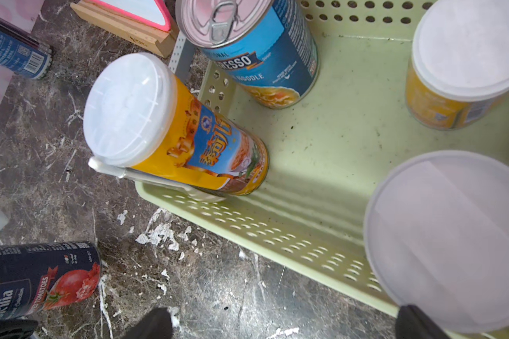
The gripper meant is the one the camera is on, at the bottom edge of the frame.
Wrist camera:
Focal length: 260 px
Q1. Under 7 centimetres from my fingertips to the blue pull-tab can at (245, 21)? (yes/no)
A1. No.

